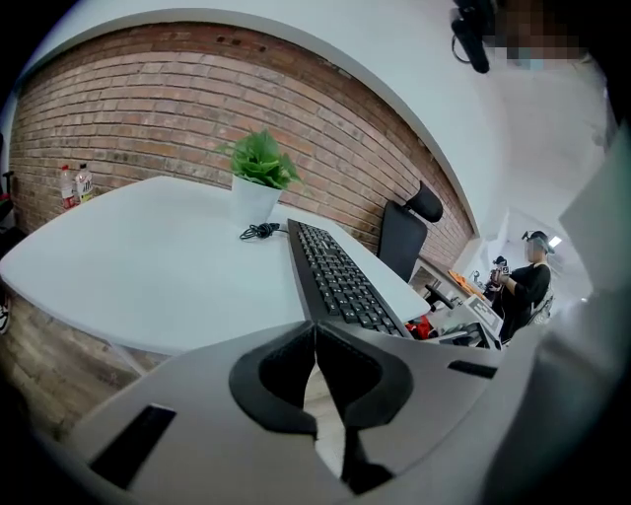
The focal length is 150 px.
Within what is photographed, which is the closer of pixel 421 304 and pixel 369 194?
pixel 421 304

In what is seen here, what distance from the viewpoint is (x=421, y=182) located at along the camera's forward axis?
670mm

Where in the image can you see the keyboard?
[339,282]

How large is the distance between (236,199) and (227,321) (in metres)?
0.226

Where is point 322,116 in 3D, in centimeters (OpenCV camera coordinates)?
(4.2, -56.5, 51.0)

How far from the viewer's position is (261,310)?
0.464 feet

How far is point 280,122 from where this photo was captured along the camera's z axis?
481 millimetres

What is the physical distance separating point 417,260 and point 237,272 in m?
1.486

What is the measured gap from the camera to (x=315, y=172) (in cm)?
62.7

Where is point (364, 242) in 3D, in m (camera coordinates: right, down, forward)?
(0.330, -0.048, 0.930)

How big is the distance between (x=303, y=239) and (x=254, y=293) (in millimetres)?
159

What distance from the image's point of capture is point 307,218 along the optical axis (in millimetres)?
595

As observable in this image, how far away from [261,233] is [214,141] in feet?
1.669

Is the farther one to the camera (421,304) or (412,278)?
(412,278)

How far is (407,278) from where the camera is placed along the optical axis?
962 mm

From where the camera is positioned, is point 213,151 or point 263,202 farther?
point 213,151

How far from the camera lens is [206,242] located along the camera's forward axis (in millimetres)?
197

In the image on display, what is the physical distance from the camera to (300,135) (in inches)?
20.82
